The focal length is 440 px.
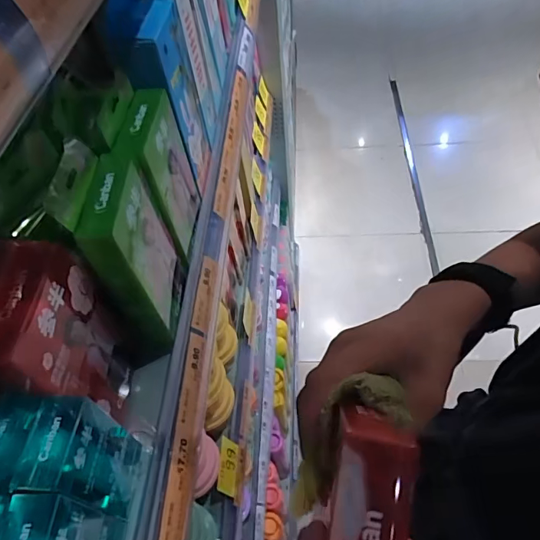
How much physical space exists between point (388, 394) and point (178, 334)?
0.226 m

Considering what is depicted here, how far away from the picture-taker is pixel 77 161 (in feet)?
1.024

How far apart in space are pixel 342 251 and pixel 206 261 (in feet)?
4.882

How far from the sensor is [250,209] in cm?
88.6

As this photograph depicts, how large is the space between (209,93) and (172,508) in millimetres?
443

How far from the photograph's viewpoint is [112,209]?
30.3cm

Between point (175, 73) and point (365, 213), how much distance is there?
185.3 centimetres

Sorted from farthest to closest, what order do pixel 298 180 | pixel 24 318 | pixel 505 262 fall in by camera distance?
pixel 298 180, pixel 505 262, pixel 24 318

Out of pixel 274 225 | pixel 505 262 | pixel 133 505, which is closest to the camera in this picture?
pixel 133 505

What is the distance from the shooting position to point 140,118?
0.361 m

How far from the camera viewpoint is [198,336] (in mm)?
419

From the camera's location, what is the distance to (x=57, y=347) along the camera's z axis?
274 millimetres

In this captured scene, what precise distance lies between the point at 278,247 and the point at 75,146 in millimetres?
1055

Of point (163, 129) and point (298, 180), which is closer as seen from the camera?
point (163, 129)

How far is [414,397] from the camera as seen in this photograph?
0.266 meters

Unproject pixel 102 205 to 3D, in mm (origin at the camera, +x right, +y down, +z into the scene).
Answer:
(-113, -43, 301)

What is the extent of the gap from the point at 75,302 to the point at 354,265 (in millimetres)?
1664

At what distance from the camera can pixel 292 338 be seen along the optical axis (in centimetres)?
143.4

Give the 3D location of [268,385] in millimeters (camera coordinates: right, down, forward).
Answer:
(-2, 273, 1026)

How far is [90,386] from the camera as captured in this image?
0.311 m

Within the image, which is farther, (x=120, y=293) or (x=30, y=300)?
(x=120, y=293)

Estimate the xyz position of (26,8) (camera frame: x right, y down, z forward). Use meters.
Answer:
(-0.096, -0.103, 0.180)

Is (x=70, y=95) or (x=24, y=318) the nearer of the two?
(x=24, y=318)
